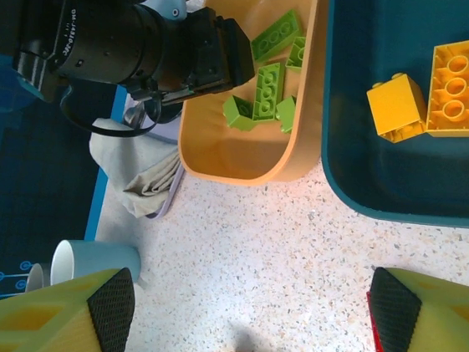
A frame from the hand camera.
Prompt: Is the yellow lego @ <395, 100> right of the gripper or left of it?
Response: right

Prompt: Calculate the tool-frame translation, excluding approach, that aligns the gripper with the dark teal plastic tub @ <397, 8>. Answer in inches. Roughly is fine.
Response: right 5 in, then up 3 in

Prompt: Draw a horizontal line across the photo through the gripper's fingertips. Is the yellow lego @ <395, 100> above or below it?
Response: above

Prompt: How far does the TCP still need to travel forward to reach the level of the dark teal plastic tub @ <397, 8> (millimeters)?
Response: 247 mm

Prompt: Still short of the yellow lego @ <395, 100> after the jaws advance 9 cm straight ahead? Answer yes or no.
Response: yes

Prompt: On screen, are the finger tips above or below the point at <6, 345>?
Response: above

